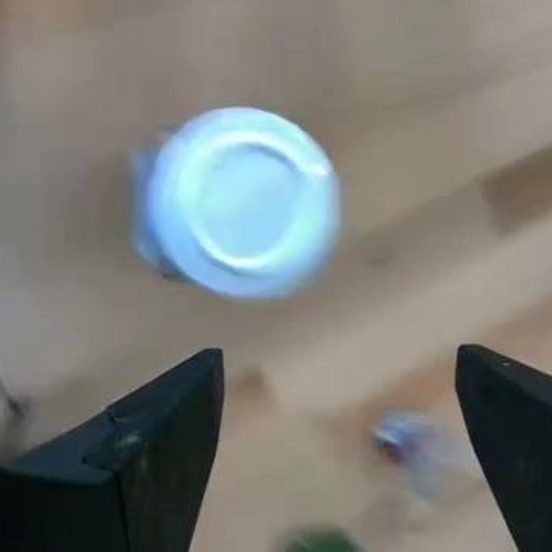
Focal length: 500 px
Q1. To get my fingers lined up with the white-capped jar, which way and how far do I move sideways, in inches?
A1. 0.8 left

Q2. what's the forward distance to the white-capped jar from the fingertips along the gripper's pointing direction
Report lengths in inches. Just the number.
A2. 0.7

Q3. From the wrist camera's point of view, how high or low is the white-capped jar relative to the gripper's aim, in inches?
A3. 1.3 up

